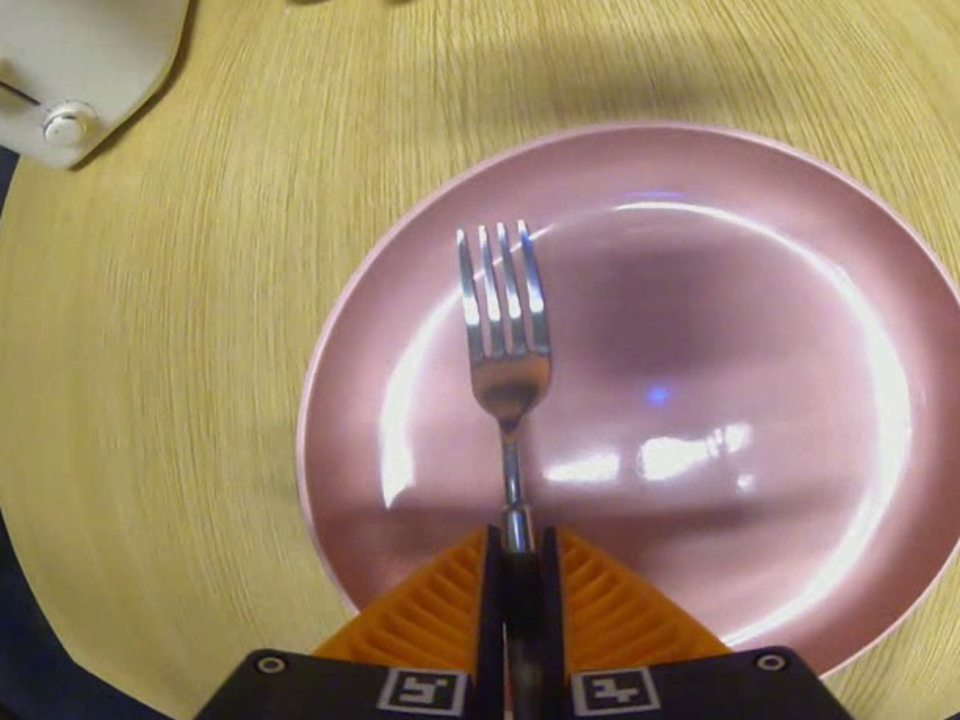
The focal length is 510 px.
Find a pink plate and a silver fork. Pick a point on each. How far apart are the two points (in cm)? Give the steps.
Pink plate: pixel (754, 437), depth ≈ 14.7 cm
Silver fork: pixel (503, 335), depth ≈ 15.6 cm
Difference in the image plane ≈ 8.7 cm
Depth difference = 15.6 − 14.7 = 0.9 cm
Straight-line distance = √(difference in the image plane² + depth difference²) = √(8.7² + 0.9²) = 8.7 cm
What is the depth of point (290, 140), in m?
0.201
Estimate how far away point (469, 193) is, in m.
0.148
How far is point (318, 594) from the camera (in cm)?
17.3
